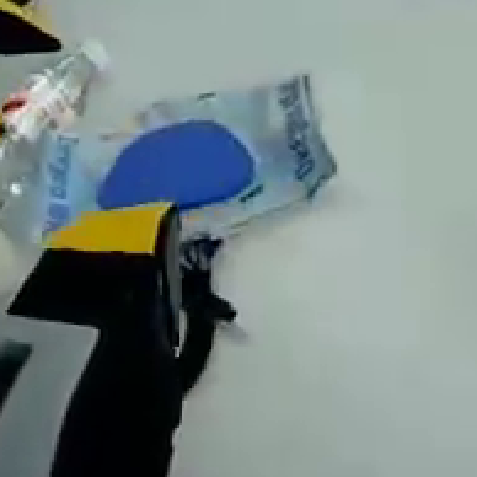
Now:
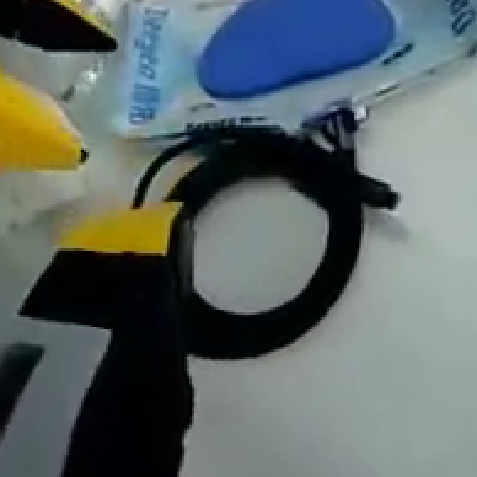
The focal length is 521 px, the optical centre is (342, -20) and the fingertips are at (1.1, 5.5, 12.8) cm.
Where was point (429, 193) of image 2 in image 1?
[266, 312]
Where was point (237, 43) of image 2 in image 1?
[130, 172]
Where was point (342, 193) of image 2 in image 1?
[198, 306]
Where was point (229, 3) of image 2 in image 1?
[127, 136]
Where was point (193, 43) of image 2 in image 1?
[96, 169]
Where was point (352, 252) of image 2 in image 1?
[204, 352]
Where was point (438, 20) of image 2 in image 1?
[285, 167]
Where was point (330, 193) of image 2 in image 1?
[191, 303]
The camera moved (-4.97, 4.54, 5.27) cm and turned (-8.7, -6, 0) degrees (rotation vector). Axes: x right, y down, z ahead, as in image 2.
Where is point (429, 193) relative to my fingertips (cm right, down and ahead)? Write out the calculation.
In image 1: (266, 312)
Lens distortion: too large to triangulate
Depth by eye ≈ 19.9 cm
Right of the camera ≈ 3.6 cm
Down from the camera ≈ 8.7 cm
Offset = (right, down, depth) - fingertips = (3.6, 8.7, 19.9) - (1.1, 5.5, 12.8) = (2.5, 3.2, 7.1) cm
If I closed now, would that point be between the fingertips? no
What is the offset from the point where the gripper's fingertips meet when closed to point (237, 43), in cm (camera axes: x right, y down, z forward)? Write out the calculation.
In image 1: (130, 172)
Lens distortion: too large to triangulate
Depth by eye ≈ 29.0 cm
Right of the camera ≈ -6.0 cm
Down from the camera ≈ 3.6 cm
Offset = (right, down, depth) - fingertips = (-6.0, 3.6, 29.0) - (1.1, 5.5, 12.8) = (-7.1, -1.9, 16.2) cm
If I closed now, would that point be between the fingertips? no
